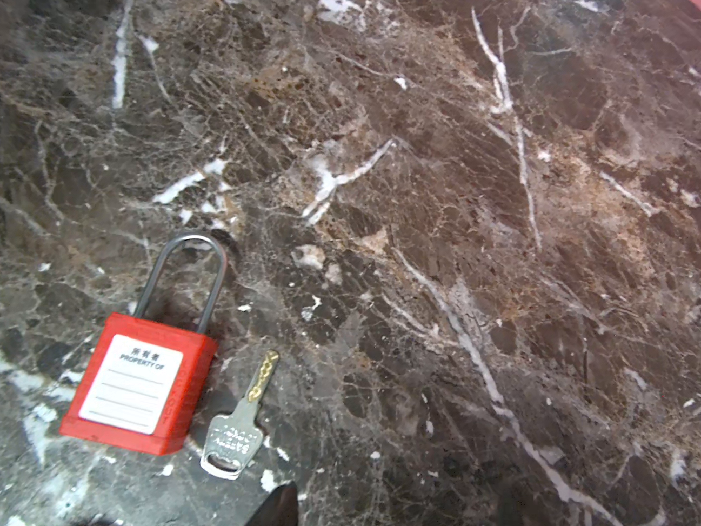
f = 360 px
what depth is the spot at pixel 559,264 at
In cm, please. 20.4
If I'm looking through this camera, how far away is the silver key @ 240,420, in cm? 16.7
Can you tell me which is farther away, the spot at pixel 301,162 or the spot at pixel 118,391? spot at pixel 301,162
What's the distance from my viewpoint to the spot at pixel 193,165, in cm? 20.6
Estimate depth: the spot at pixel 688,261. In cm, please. 21.2
